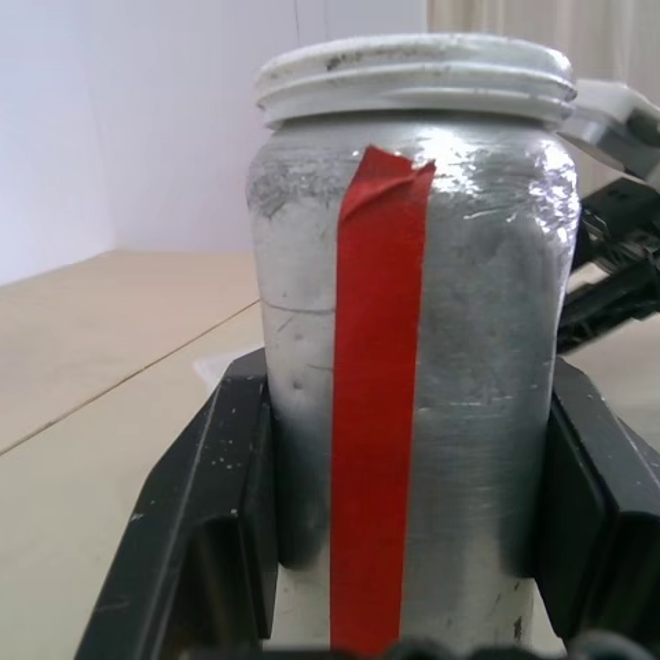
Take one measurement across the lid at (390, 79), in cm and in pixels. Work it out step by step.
Actual size: about 3.7 cm
Opposite edges: (257, 81), (572, 78)
Apparent size = sqrt((572 - 257)^2 + (81 - 78)^2) = 315 px
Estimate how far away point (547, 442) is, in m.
0.07
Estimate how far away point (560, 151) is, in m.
0.06
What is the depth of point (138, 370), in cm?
38.6
